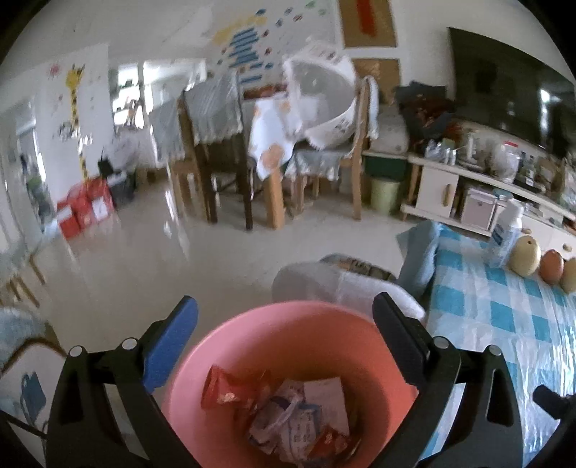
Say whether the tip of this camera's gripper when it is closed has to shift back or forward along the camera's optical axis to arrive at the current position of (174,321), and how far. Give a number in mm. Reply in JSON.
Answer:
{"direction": "back", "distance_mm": 48}

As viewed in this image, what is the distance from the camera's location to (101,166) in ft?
6.404

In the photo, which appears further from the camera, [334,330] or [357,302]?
[357,302]

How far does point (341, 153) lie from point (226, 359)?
1.214 meters

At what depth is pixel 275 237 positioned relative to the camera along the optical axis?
1.297 meters

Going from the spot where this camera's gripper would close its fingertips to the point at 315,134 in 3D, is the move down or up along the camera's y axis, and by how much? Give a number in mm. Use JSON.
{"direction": "up", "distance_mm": 555}

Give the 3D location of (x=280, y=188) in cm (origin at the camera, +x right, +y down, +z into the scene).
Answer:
(-2.2, -27.1, 126.4)

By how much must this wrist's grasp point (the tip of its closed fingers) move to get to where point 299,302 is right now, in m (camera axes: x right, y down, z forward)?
(0.015, 0.034, 0.088)

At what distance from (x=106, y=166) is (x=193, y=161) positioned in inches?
70.95

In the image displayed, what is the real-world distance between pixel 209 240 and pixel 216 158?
514 mm

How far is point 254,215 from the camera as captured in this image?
5.122ft

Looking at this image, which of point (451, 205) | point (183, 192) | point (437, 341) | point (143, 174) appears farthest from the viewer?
point (143, 174)

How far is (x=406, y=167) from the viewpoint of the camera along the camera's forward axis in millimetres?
1225

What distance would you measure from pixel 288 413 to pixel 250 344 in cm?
11.2

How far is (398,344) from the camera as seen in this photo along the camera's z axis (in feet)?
0.255

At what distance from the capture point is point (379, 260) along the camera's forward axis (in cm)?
104.6

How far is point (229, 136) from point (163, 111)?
2.039 feet

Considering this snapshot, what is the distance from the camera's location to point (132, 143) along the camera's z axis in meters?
2.163

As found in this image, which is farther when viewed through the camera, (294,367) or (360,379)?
(294,367)

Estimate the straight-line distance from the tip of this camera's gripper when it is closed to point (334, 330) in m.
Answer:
0.116

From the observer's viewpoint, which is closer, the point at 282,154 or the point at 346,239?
the point at 282,154

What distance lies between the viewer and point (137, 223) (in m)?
1.721

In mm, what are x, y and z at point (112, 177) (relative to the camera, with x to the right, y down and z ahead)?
(-2103, -705, 2016)

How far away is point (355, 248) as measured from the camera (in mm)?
1144

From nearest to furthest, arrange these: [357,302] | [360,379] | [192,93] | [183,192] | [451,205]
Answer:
[360,379], [357,302], [192,93], [451,205], [183,192]

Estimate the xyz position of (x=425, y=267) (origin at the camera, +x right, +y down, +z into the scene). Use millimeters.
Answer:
(231, 53, 307)

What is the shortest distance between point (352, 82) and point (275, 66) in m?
1.043
